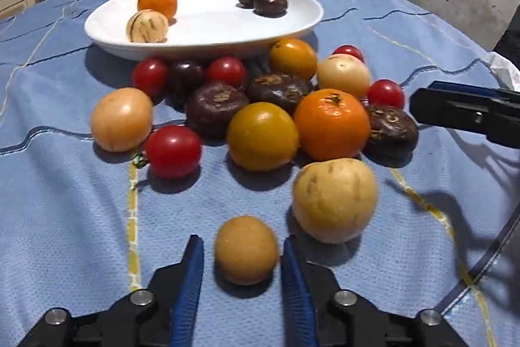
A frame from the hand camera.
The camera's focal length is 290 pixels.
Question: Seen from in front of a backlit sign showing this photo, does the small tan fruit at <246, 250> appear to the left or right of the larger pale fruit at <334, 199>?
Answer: Left.

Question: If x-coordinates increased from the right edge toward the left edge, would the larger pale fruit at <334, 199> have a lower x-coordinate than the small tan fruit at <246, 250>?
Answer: Yes.

